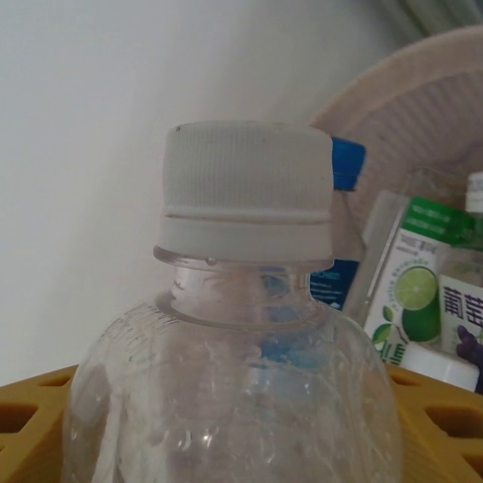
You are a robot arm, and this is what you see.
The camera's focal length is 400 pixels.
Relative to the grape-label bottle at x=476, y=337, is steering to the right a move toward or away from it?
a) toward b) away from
a
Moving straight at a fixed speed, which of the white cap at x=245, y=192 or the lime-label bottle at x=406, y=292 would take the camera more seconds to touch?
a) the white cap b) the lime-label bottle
b
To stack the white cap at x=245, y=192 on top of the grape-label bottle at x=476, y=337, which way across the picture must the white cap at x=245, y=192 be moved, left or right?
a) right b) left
a
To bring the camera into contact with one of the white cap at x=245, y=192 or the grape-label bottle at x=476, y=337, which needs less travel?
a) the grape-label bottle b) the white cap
b
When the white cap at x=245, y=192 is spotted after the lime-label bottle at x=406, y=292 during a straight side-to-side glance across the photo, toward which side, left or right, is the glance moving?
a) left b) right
a
